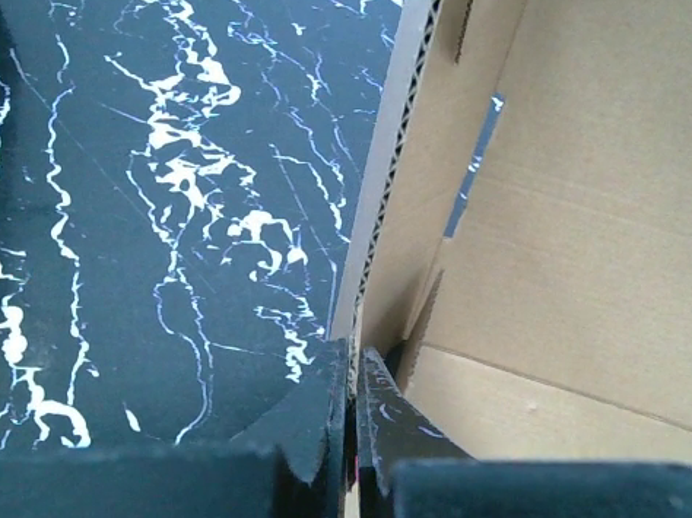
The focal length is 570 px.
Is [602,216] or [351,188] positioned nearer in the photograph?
[602,216]

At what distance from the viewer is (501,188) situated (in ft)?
0.661

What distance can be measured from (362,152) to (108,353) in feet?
0.597

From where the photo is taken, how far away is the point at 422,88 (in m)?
0.107

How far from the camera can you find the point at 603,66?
17.3cm

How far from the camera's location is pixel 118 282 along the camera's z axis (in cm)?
26.1

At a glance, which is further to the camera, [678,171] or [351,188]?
[351,188]

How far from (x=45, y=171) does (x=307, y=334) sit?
0.542ft

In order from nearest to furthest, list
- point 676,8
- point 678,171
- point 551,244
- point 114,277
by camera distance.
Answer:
1. point 676,8
2. point 678,171
3. point 551,244
4. point 114,277

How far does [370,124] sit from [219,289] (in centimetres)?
15.4

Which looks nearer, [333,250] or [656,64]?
[656,64]

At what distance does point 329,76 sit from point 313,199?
0.390 feet

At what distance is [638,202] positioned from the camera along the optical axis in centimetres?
19.0

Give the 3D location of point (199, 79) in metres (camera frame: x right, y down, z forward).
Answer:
(-0.092, -0.113, 0.367)

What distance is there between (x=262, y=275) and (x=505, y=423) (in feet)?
0.425

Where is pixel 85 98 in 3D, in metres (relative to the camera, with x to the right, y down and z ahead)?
(-0.153, -0.094, 0.342)

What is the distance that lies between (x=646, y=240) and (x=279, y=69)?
26.9 cm

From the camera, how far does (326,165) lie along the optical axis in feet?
1.082

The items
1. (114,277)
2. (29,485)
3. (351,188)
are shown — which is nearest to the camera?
(29,485)

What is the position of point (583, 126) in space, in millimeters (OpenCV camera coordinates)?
(77, -43, 183)

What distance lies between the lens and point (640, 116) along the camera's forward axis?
0.580 ft

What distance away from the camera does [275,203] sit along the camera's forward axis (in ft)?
1.000

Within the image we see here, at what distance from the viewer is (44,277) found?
258 mm
